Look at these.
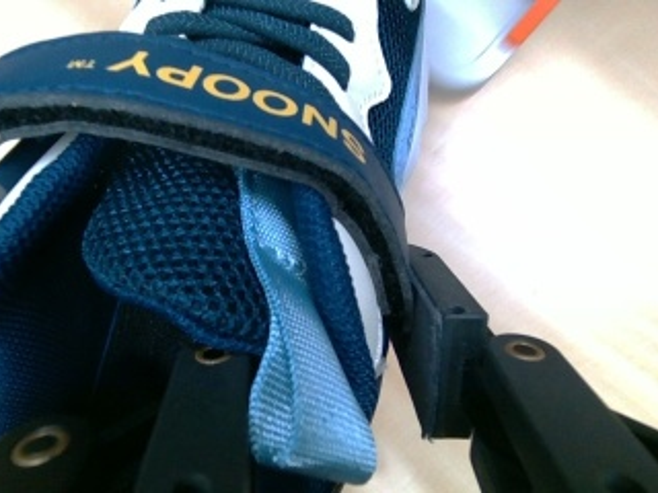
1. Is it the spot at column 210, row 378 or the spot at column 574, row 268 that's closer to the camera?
spot at column 210, row 378
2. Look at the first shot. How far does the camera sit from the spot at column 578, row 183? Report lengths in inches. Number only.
8.0
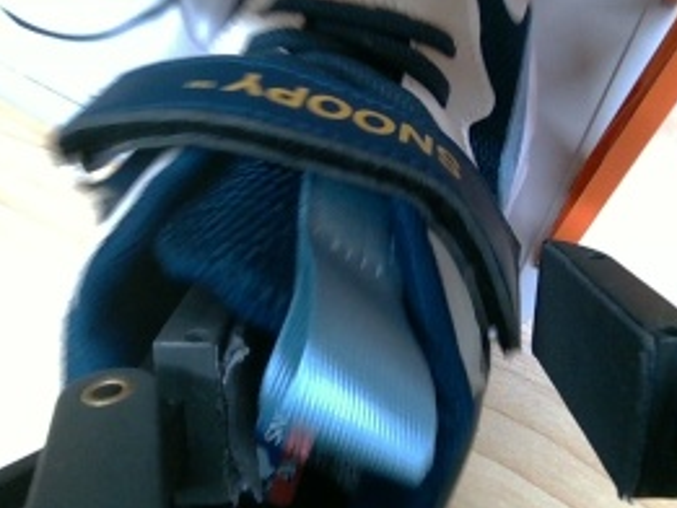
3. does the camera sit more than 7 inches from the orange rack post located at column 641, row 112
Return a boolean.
false
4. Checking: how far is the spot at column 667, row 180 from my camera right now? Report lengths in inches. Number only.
7.3
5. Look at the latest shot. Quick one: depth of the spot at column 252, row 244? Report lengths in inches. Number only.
3.1
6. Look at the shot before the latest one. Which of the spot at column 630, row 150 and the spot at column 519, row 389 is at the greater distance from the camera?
spot at column 630, row 150
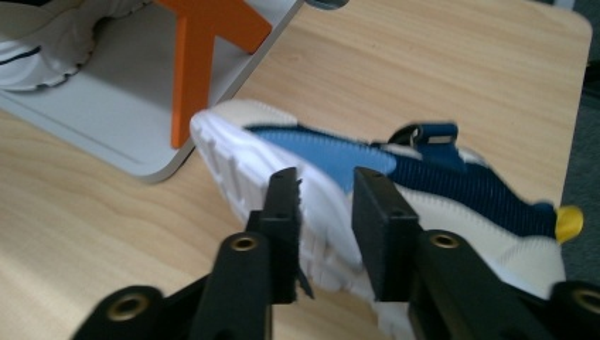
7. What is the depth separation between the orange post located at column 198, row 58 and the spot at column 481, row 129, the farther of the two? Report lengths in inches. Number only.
1.6
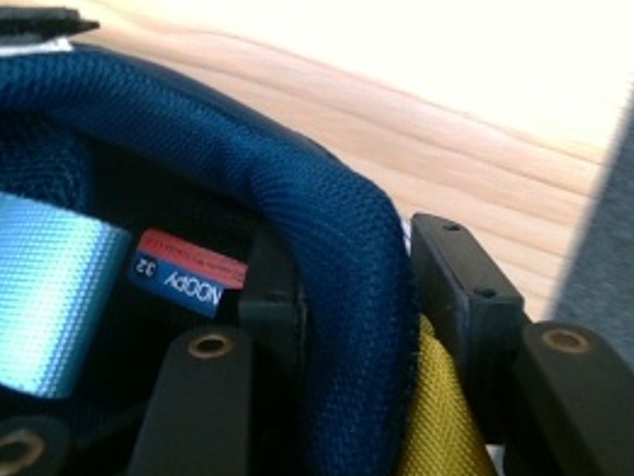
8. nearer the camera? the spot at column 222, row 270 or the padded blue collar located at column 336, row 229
padded blue collar located at column 336, row 229
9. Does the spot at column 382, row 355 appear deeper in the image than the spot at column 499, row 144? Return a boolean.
false
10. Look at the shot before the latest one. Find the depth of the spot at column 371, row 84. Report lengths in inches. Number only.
10.6
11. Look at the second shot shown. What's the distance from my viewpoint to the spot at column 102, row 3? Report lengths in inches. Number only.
6.7
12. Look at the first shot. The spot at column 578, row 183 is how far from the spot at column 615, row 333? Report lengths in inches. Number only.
2.7
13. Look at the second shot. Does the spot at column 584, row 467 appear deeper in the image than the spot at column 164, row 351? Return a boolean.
true
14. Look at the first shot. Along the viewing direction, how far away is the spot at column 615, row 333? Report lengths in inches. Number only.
7.9
